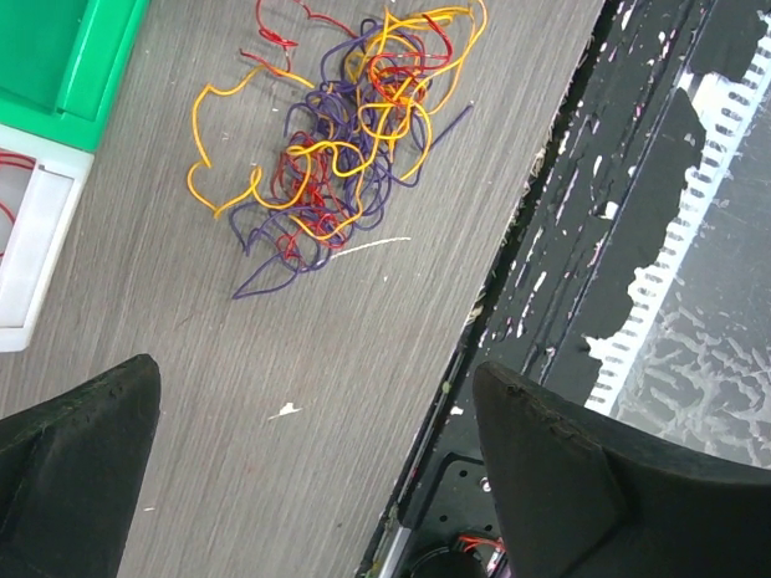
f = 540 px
For the fingertips to be even with the white bin seen at [34, 250], the arm must advance 12.3 cm.
To line the gripper up with the white bin seen at [34, 250], it needs to move 15.2 cm to the left.
